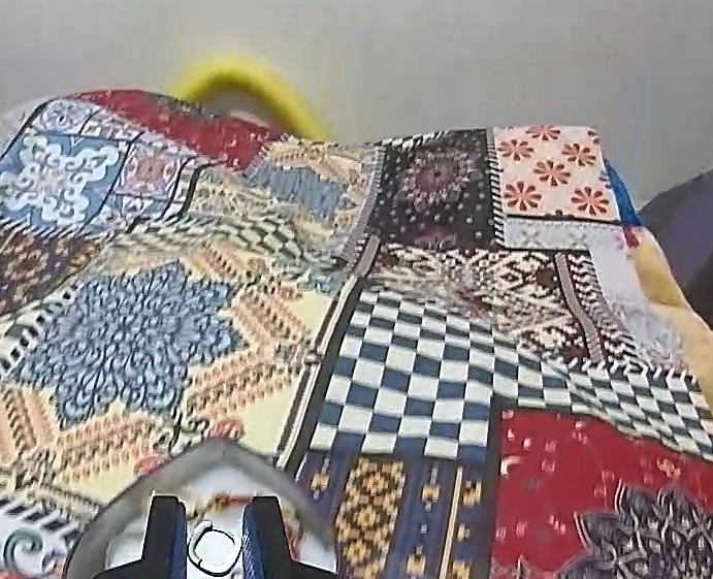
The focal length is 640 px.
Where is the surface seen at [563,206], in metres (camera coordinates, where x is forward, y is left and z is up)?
(0.647, -0.221, 0.089)

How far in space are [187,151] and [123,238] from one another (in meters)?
0.161

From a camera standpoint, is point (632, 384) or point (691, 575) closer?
point (691, 575)

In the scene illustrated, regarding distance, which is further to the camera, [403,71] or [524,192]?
[403,71]

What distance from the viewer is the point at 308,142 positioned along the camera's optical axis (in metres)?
0.840

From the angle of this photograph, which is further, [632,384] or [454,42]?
[454,42]

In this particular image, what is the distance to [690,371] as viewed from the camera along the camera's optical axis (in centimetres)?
41.2

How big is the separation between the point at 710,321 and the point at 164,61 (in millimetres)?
1328

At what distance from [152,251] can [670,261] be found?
113.5 cm

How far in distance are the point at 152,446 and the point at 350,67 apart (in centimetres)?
122.8

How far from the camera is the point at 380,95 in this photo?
4.603 ft

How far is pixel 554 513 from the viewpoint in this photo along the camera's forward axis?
0.252 metres

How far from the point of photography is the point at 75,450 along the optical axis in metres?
0.282

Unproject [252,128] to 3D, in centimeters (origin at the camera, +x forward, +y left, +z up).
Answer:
(83.1, 13.2, 21.7)

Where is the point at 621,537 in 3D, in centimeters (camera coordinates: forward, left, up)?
(23.9, -11.7, -9.7)

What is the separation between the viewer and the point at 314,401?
315mm

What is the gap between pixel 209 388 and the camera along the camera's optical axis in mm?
316

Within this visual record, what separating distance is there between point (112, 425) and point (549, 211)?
0.498 metres

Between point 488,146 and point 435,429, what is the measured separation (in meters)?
0.493

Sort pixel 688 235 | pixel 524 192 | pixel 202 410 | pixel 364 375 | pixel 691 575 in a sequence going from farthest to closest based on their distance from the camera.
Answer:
1. pixel 688 235
2. pixel 524 192
3. pixel 364 375
4. pixel 202 410
5. pixel 691 575

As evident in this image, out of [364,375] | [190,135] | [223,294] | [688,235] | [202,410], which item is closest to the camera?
[202,410]

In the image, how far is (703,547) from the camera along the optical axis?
23.4 centimetres

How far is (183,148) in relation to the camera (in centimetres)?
65.5
